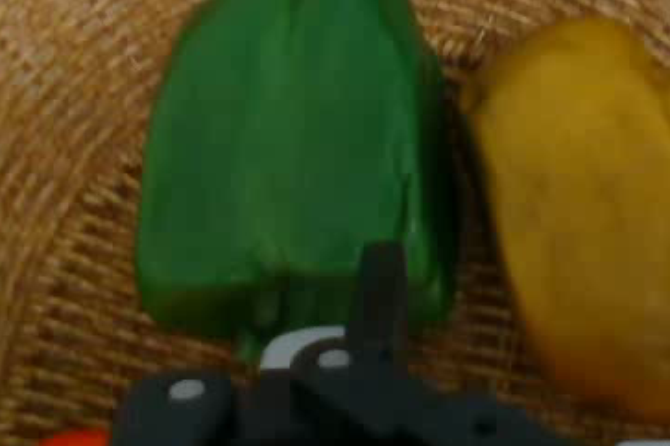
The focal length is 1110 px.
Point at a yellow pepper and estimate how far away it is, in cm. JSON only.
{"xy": [608, 209], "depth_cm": 23.1}
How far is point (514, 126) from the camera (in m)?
0.24
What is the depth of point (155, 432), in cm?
12.0
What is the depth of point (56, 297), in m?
0.28
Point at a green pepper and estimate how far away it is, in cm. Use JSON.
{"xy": [290, 155], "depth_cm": 22.5}
